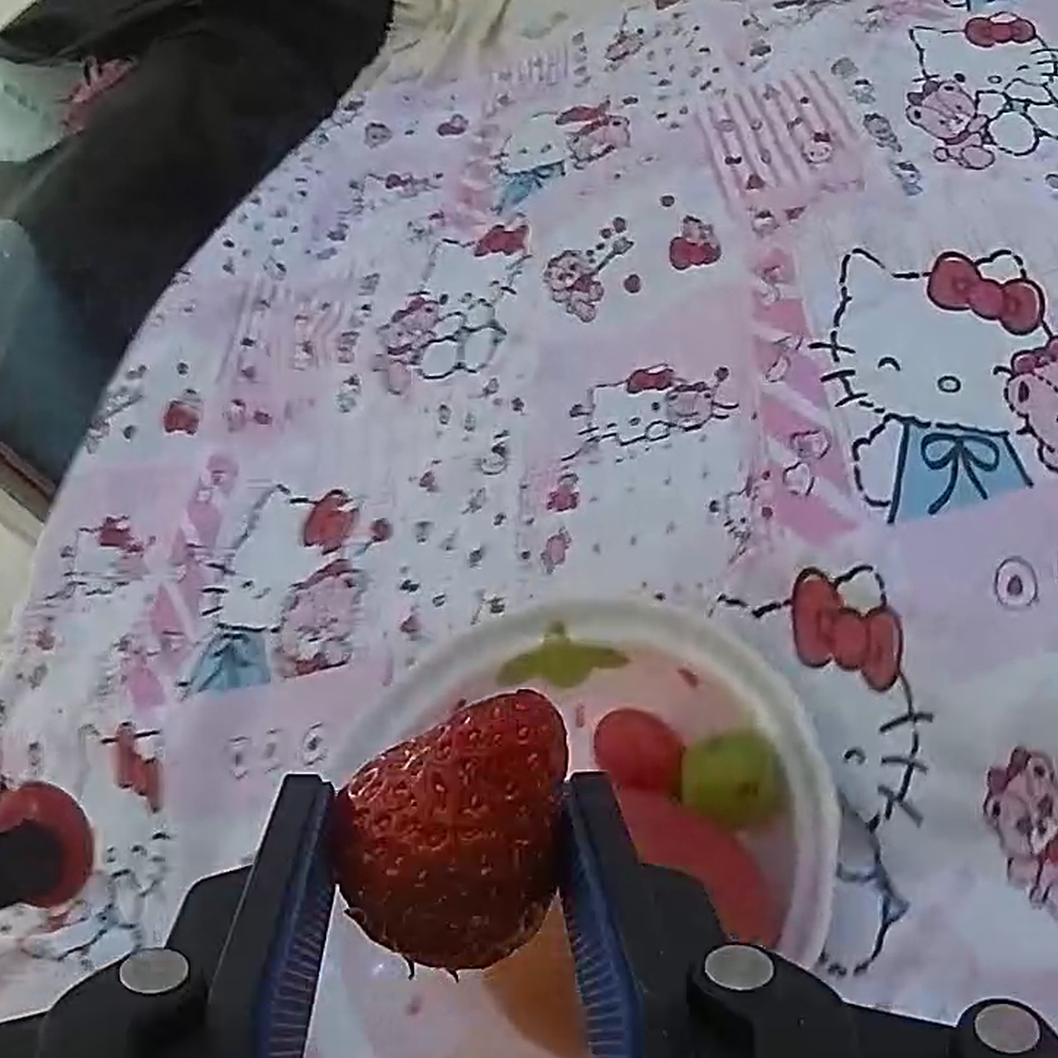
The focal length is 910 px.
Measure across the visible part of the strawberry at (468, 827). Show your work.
Actual span ≈ 2.9 cm
Edge pixels: (334, 816), (552, 835)
Span in pixels = √((552 − 334)² + (835 − 816)²) = 219 px
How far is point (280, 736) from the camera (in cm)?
38.9
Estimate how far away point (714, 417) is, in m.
0.351
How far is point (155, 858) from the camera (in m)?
0.399
